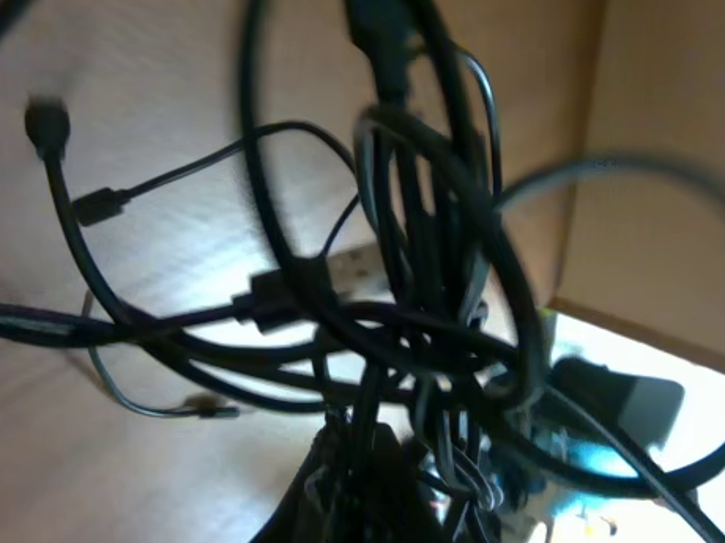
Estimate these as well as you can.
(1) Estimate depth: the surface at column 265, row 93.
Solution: The surface at column 265, row 93 sits about 27.0cm away.
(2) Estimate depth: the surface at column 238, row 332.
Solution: The surface at column 238, row 332 sits about 30.7cm away.
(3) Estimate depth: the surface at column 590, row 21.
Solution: The surface at column 590, row 21 sits about 61.3cm away.
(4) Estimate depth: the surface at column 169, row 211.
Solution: The surface at column 169, row 211 sits about 24.7cm away.
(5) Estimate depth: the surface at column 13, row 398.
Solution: The surface at column 13, row 398 sits about 21.6cm away.
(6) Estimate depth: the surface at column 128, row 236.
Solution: The surface at column 128, row 236 sits about 23.5cm away.
